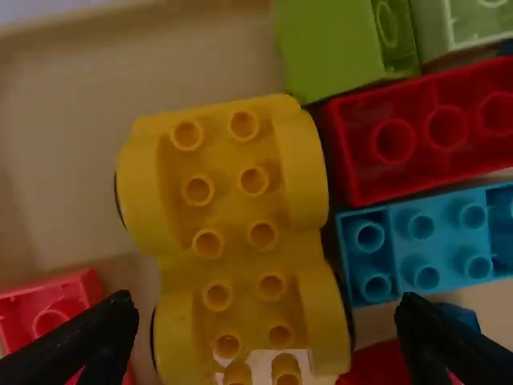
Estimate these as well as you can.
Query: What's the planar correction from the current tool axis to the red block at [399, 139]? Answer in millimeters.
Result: Right by 41 mm, up by 46 mm.
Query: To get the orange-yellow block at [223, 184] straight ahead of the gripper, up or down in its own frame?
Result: Up.
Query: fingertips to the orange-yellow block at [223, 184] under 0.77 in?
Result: No.
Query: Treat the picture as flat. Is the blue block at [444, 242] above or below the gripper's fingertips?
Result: Above.
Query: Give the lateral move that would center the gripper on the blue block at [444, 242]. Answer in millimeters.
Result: Right by 58 mm.
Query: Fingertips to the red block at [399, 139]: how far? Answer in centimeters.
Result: Approx. 6.5 cm.
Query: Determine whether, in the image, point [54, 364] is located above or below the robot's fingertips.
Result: Below.
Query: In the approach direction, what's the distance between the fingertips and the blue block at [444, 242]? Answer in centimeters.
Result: Approx. 1.3 cm.
